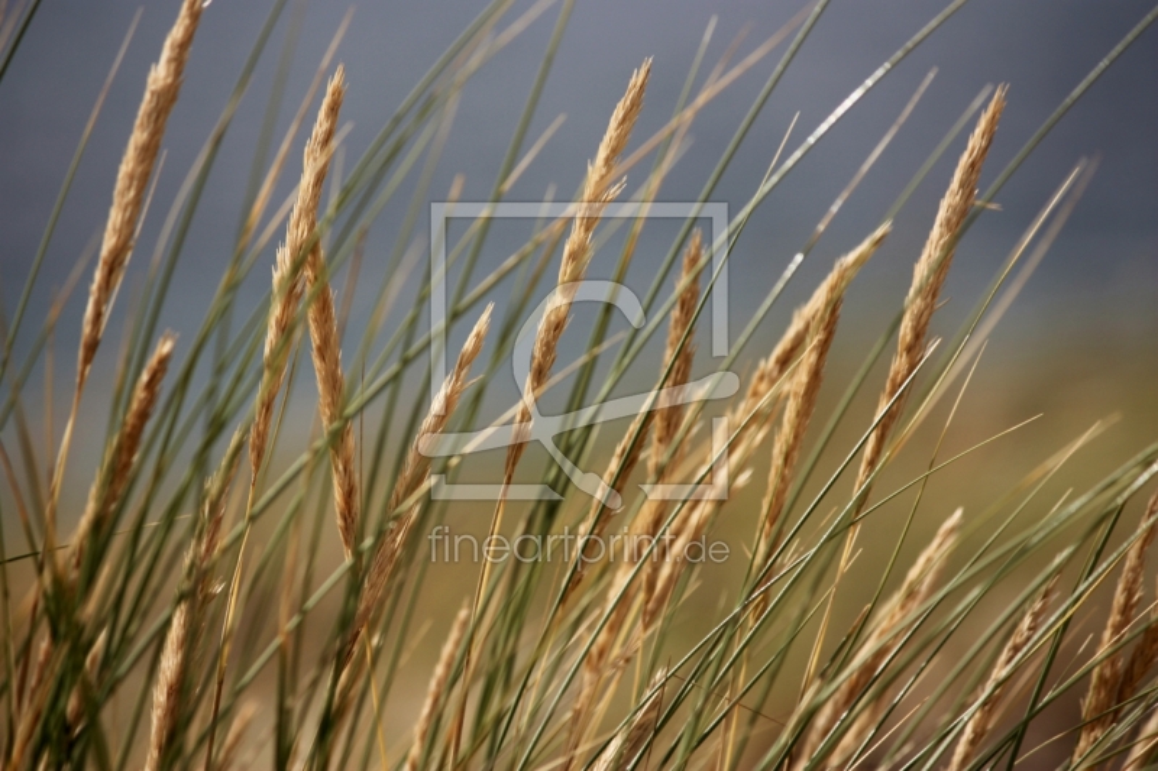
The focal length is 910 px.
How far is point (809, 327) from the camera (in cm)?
46.4
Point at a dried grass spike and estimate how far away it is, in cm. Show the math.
Location: (293, 265)
Opposite edges: (252, 473), (339, 65)
Apparent size = √((339 − 252)² + (473 − 65)²) = 417 px
Actual size ≈ 19.0 cm
Depth = focal length × actual size ÷ apparent size = 910 × 19.0 ÷ 417 = 41.5 cm
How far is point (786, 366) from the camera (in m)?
0.48
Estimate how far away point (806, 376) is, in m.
0.48
